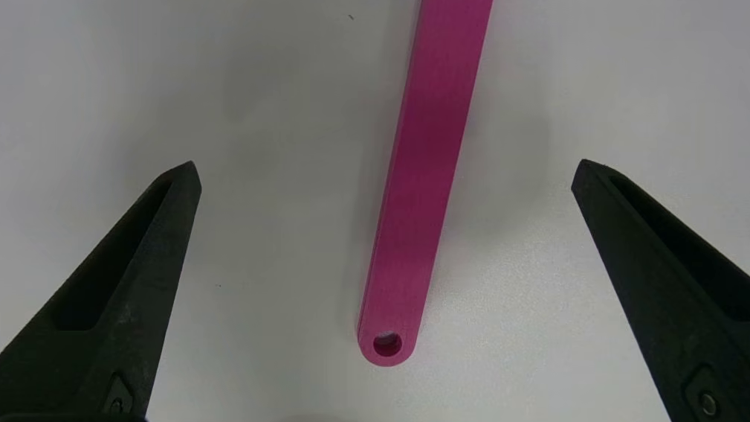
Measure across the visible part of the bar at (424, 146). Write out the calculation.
True span ≈ 1.9 cm
Opposite edges: (395, 140), (459, 154)
Span in pixels = sqrt((459 - 395)^2 + (154 - 140)^2) = 66 px
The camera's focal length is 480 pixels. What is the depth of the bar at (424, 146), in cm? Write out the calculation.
Distance = focal length * true span / span in pixels = 480 * 1.9 / 66 = 13.8 cm
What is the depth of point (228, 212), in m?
0.147
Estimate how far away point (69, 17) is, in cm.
13.3
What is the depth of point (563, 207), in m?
0.151
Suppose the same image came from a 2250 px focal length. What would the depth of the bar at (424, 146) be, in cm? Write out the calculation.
Distance = focal length * true span / span in pixels = 2250 * 1.9 / 66 = 64.8 cm
